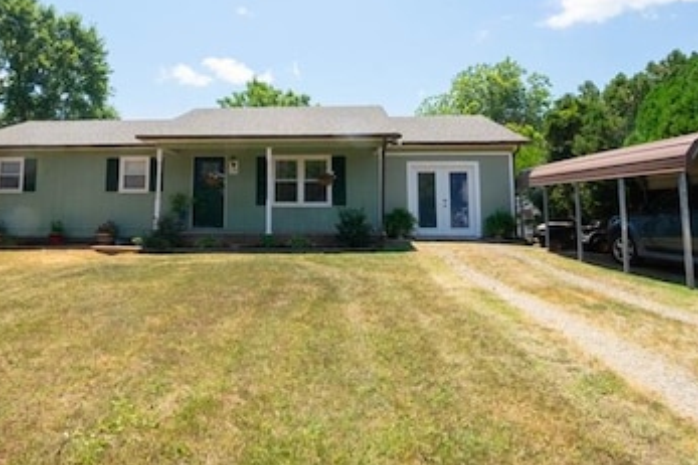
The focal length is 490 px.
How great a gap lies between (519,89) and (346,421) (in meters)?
46.8

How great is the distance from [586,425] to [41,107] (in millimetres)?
37189

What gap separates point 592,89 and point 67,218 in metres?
41.5

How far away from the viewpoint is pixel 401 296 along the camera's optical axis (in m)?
7.10

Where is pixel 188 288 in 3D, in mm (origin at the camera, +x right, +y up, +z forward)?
(-2432, -790, 7231)

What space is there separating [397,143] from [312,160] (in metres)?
2.77

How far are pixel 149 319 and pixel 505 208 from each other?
11.5 meters

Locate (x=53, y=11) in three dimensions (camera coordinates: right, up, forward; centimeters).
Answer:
(-2080, 1551, 3069)

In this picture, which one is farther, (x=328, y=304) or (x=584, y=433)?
(x=328, y=304)

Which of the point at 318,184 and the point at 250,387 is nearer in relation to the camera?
the point at 250,387

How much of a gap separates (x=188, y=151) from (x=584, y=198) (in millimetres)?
11818

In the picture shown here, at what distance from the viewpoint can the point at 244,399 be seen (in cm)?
379

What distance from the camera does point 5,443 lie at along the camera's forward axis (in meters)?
3.08

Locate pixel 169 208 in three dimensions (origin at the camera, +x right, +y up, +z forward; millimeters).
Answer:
(-5187, 755, 13573)

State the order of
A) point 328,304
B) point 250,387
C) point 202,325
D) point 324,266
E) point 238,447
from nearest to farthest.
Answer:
1. point 238,447
2. point 250,387
3. point 202,325
4. point 328,304
5. point 324,266

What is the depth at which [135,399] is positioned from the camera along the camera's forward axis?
12.2ft

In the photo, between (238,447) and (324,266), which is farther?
(324,266)

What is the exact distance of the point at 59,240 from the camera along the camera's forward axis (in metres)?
13.7

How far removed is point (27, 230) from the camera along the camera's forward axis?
14.1m

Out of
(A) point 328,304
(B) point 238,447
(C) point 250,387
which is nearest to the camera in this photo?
(B) point 238,447

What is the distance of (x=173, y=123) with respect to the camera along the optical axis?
14480mm

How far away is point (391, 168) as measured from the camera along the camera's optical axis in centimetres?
1475

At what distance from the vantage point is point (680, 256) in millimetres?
9220
